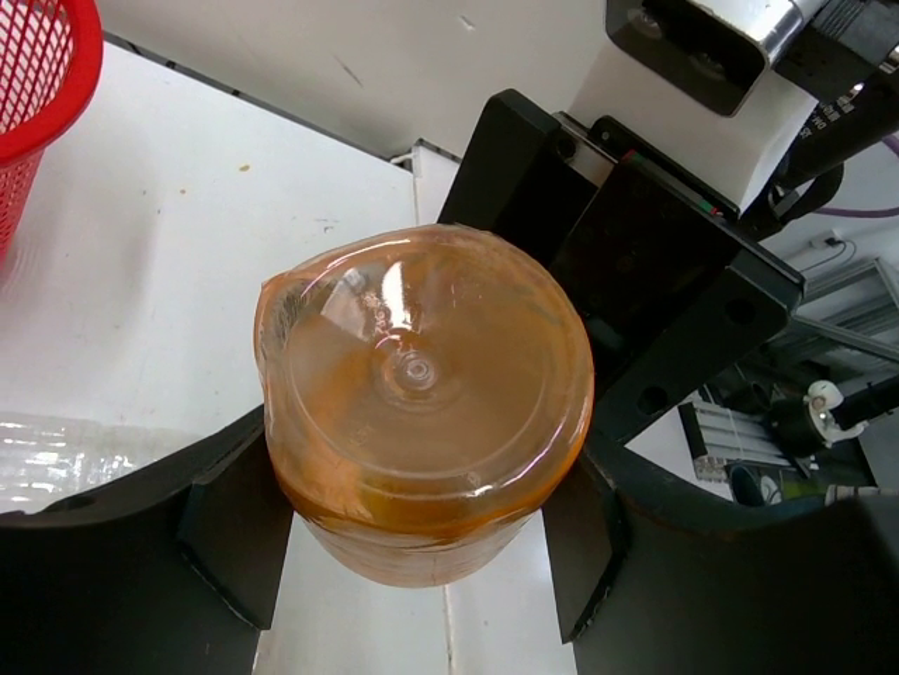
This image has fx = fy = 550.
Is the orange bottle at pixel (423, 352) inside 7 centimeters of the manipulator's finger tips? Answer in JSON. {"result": true}
